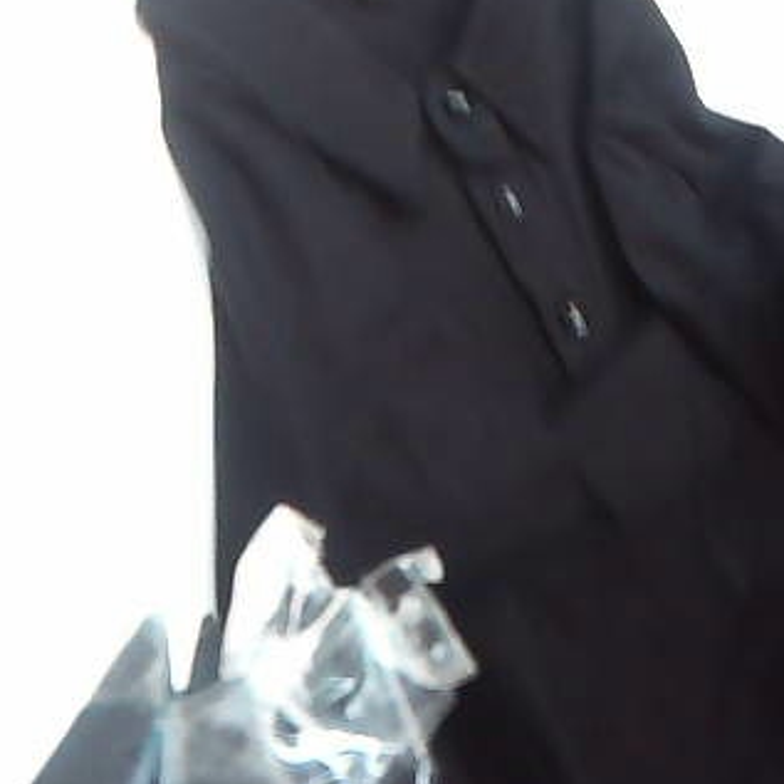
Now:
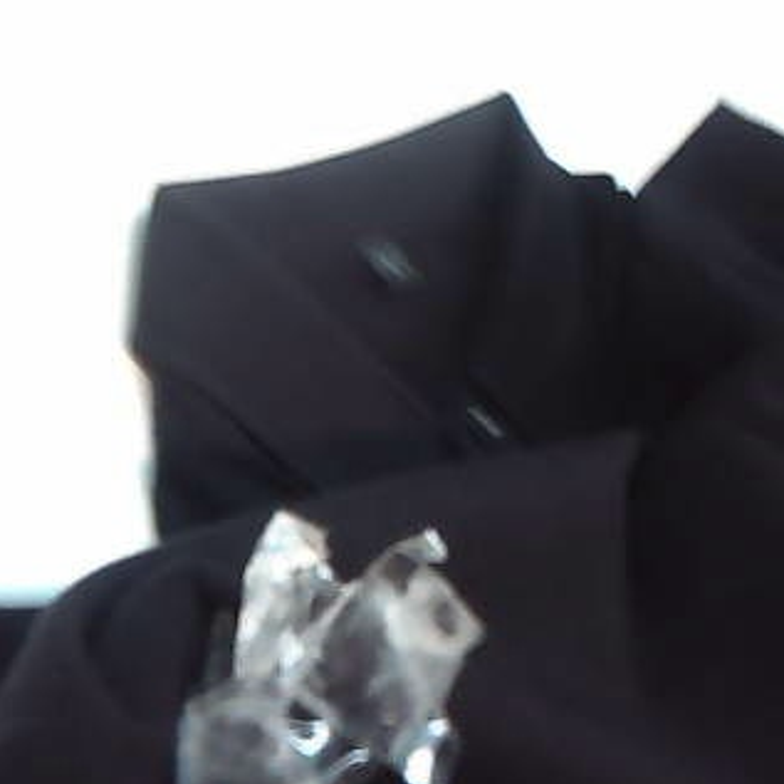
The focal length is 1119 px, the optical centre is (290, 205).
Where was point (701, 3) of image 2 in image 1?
out of view
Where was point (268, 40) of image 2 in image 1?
out of view
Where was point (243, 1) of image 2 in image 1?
out of view
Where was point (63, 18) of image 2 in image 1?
out of view
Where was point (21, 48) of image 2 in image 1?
out of view
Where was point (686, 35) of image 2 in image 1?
out of view
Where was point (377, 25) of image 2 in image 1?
out of view
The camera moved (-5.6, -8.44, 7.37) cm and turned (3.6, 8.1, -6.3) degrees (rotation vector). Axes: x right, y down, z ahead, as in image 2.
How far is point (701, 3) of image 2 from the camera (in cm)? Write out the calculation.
In image 1: out of view, so can't triangulate
Depth by eye ~ 60.6 cm
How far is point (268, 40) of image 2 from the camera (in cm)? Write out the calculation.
In image 1: out of view, so can't triangulate
Depth by eye ~ 35.5 cm
